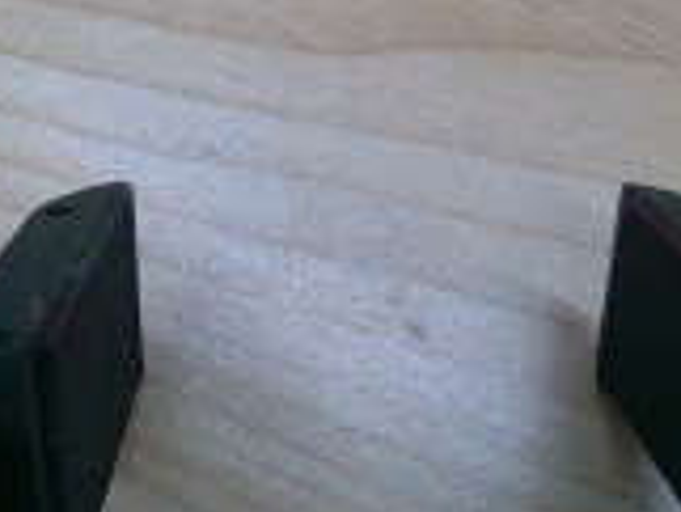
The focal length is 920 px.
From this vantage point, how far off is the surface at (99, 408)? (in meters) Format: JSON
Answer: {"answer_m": 0.077}
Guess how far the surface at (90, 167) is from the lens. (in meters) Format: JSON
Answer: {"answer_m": 0.118}
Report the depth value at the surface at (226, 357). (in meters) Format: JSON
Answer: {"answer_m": 0.107}
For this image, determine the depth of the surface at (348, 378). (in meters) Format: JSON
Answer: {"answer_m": 0.107}
